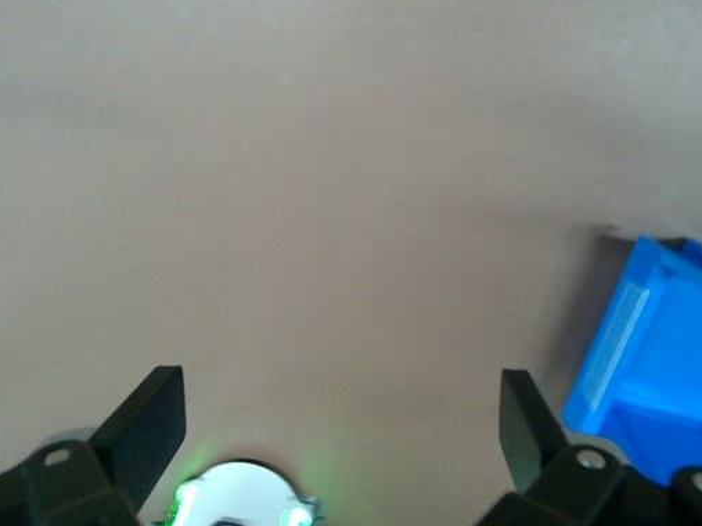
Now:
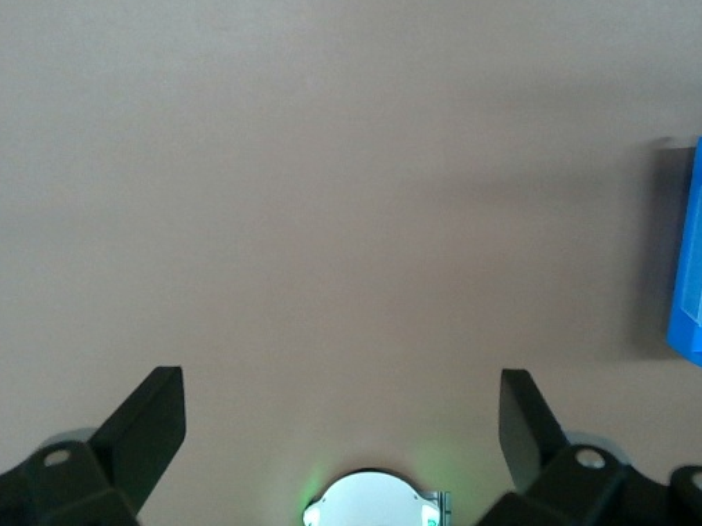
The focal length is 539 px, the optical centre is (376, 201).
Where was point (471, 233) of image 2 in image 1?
[404, 266]
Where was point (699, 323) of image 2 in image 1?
[594, 406]
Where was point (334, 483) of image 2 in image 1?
[216, 466]
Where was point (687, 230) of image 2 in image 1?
[606, 318]
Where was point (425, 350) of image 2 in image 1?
[334, 365]
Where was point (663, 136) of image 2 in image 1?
[609, 224]
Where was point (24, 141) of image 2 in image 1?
out of view
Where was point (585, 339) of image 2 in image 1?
[487, 392]
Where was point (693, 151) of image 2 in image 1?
[630, 246]
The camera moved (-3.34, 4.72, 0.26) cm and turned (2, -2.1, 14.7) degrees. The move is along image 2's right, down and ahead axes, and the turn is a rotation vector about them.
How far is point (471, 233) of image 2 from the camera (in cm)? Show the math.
Same point in image 1: (404, 266)
Lens distortion: small
Corrected for the turn = (404, 266) rotated by (-2, 2.1, -14.7) degrees = (442, 273)
Disparity in y = 273 - 233 = 40 px
Pixels from centre = 273 - 201 = 72 px
Depth = (focal length * move down - pixels from centre * move ahead) / disparity = (539 * 4.72 - 72 * 0.26) / 40 = (2544.08 - 18.72) / 40 = 2525.36 / 40 = 63.1 cm
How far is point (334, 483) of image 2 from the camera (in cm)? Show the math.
Same point in image 1: (216, 466)
Lens distortion: small
Corrected for the turn = (216, 466) rotated by (-2, 2.1, -14.7) degrees = (310, 517)
Disparity in y = 517 - 483 = 34 px
Pixels from centre = 517 - 201 = 316 px
Depth = (focal length * move down - pixels from centre * move ahead) / disparity = (539 * 4.72 - 316 * 0.26) / 34 = (2544.08 - 82.16) / 34 = 2461.92 / 34 = 72.4 cm
